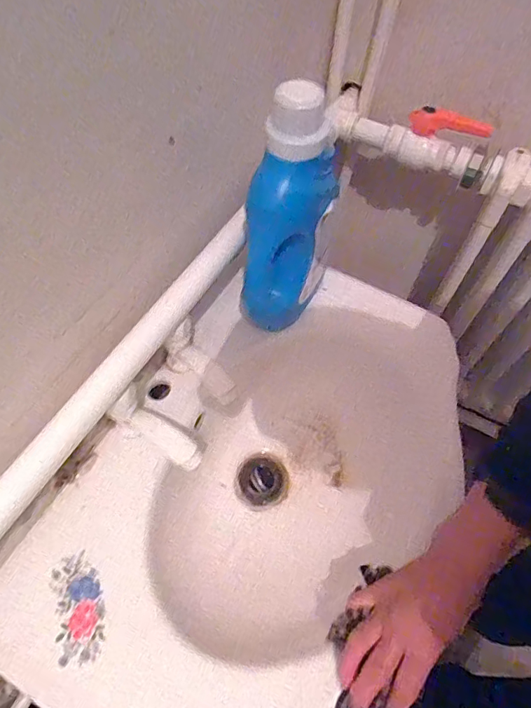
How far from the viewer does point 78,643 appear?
417 millimetres

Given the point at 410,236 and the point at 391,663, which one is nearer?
the point at 391,663

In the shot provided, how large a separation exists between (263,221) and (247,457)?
316 mm

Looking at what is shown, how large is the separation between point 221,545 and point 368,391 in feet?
0.880

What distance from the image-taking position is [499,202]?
610 mm

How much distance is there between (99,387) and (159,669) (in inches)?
11.23

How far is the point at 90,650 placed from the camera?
1.358 feet

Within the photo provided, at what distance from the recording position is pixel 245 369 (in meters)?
0.635

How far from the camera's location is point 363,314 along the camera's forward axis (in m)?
0.614

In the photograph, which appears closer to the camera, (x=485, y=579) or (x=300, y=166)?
(x=485, y=579)

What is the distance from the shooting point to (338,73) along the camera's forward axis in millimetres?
695

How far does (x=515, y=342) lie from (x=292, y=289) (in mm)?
434

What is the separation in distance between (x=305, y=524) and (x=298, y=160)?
42.3 cm

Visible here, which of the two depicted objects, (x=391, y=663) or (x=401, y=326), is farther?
(x=401, y=326)

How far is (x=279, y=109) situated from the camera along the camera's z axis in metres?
0.398

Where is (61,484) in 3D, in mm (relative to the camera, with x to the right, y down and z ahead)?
(-217, 138, 486)

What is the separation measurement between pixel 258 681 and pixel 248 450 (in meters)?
0.267

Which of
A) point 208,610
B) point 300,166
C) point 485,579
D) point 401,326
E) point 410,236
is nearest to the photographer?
point 485,579

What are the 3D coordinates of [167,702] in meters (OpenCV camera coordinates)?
(-0.087, 0.309, 0.407)

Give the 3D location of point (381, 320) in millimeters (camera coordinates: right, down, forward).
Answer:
(154, -44, 608)

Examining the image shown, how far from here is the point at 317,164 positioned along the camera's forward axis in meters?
0.432

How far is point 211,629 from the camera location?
1.480 ft

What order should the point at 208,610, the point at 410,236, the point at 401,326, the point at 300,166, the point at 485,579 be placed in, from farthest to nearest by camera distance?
the point at 410,236 → the point at 401,326 → the point at 208,610 → the point at 300,166 → the point at 485,579
